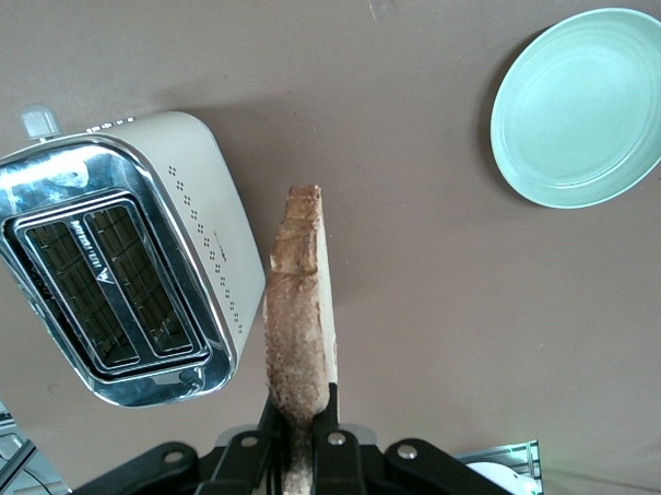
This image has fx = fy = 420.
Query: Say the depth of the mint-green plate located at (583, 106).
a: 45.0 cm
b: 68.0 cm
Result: a
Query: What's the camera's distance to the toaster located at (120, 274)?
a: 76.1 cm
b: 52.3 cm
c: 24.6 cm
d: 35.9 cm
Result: d
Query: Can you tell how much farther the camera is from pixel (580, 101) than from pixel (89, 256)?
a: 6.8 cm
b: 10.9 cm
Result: b
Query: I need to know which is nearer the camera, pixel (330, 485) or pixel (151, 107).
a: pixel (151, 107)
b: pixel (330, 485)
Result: b
